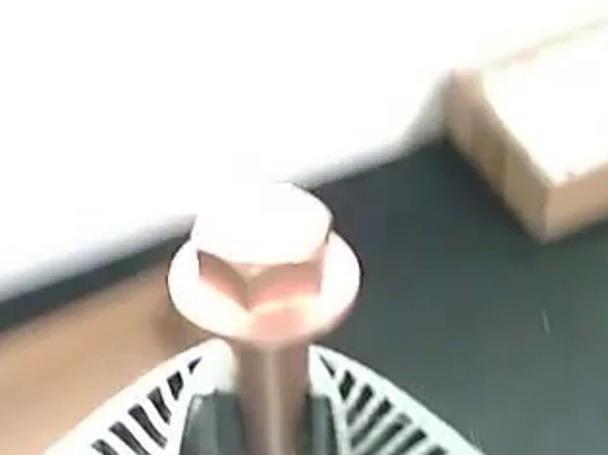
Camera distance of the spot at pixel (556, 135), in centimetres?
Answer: 53 cm.
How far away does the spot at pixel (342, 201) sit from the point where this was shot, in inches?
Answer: 22 in.
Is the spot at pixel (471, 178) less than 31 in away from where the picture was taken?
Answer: Yes.
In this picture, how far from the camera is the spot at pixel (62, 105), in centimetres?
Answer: 42 cm.
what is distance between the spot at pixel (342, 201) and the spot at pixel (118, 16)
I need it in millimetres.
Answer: 204 mm.
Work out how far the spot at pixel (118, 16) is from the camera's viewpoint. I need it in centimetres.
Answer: 40 cm.
